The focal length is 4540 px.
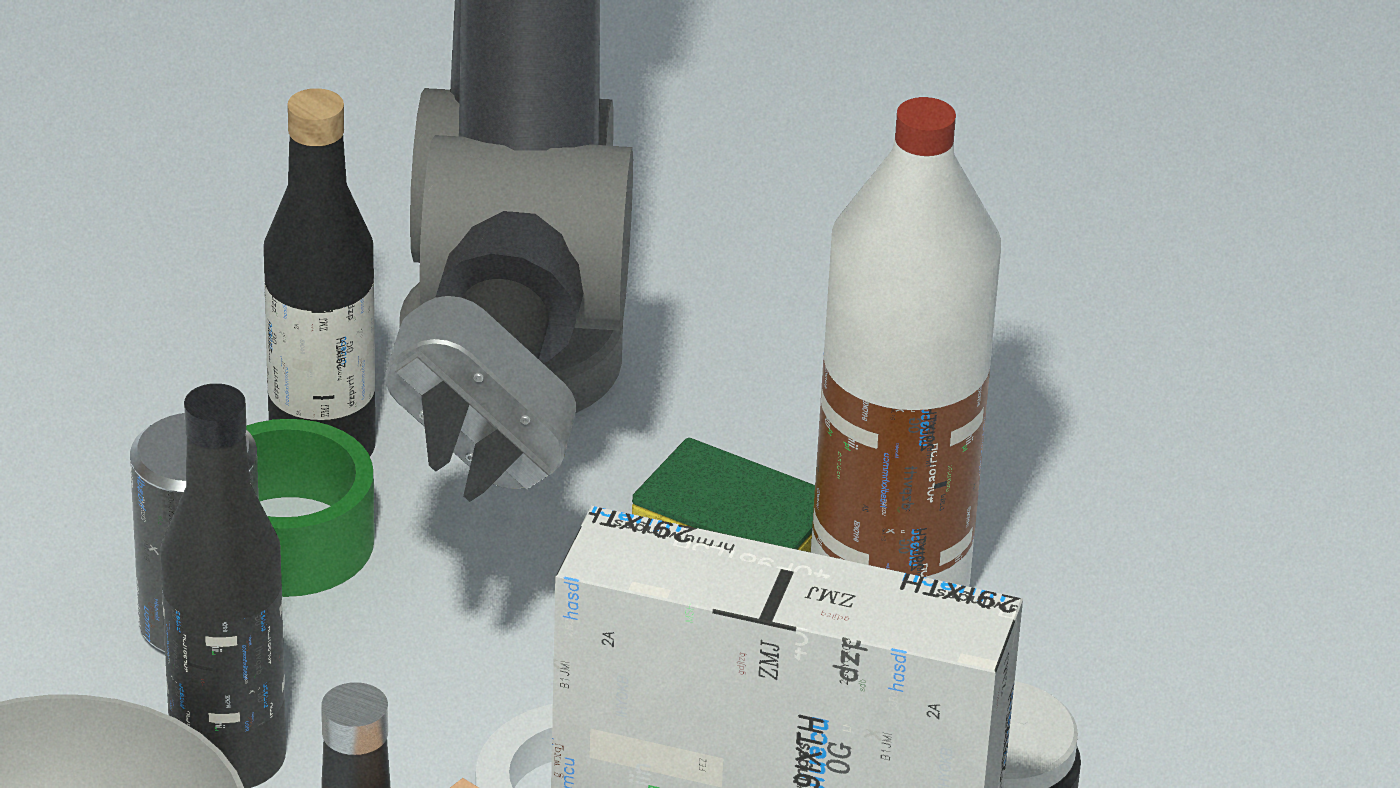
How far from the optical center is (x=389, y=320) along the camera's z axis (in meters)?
2.660

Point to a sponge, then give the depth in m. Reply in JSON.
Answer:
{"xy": [728, 497], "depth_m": 2.501}

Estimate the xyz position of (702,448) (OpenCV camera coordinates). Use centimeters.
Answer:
(0.1, 3.0, 253.5)

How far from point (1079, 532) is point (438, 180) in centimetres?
42.0

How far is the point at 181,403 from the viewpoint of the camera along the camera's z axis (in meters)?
2.591

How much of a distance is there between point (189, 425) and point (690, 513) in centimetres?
36.9

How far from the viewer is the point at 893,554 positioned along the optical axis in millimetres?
2417

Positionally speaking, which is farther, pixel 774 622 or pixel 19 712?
pixel 19 712

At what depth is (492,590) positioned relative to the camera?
8.106 ft

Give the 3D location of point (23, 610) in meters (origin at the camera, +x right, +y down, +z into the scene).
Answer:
(-0.364, 0.117, 2.444)

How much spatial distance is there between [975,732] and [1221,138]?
92.2 cm

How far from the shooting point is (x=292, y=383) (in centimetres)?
250.8

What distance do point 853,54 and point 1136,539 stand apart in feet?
1.644

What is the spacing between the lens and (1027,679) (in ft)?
7.966

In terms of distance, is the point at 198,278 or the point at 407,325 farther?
the point at 198,278

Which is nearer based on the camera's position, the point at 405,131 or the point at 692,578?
the point at 692,578

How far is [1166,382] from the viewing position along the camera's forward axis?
263.9 cm

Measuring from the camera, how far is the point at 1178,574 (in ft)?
8.209
